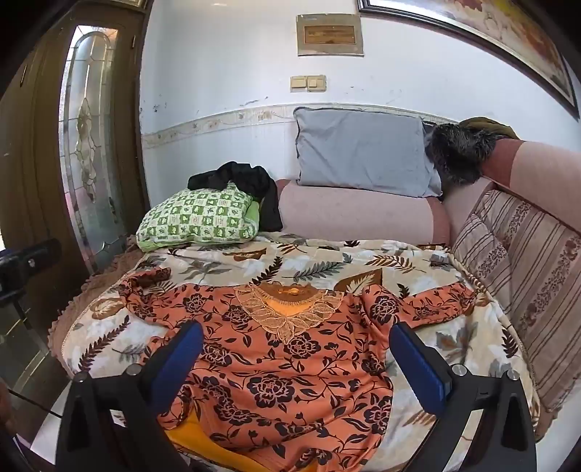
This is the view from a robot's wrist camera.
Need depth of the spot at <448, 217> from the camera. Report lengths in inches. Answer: 30.7 in
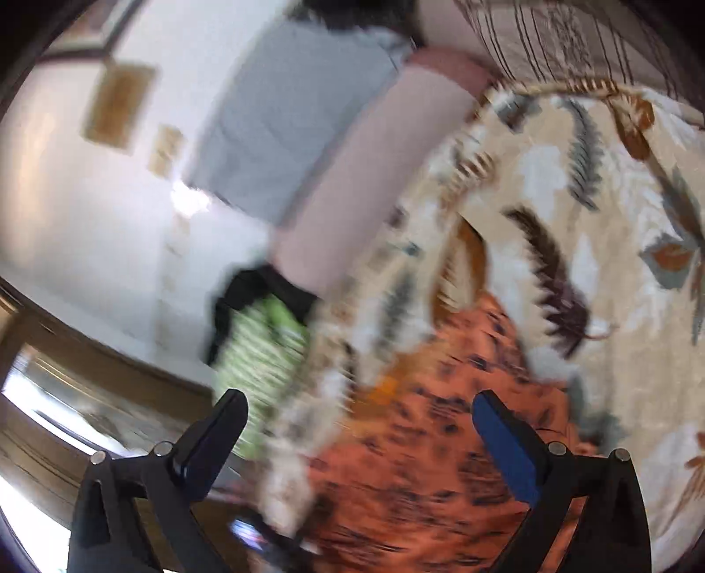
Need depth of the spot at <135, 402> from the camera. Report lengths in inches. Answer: 36.0 in
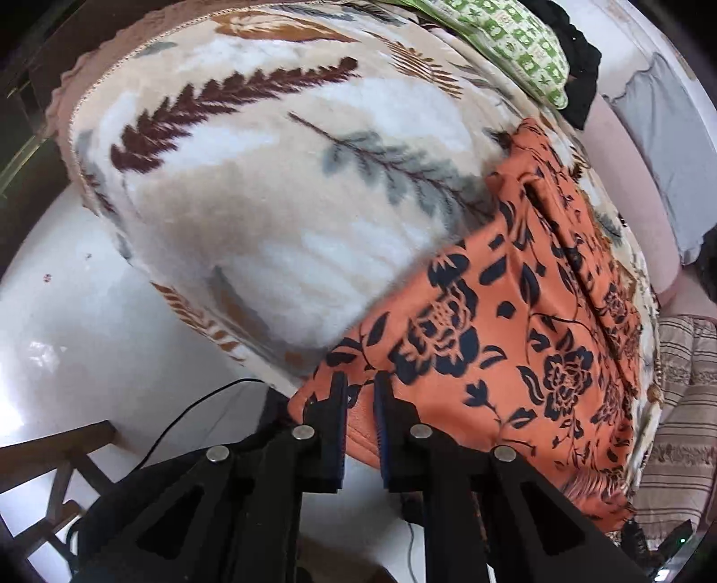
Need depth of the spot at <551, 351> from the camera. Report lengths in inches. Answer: 7.1 in
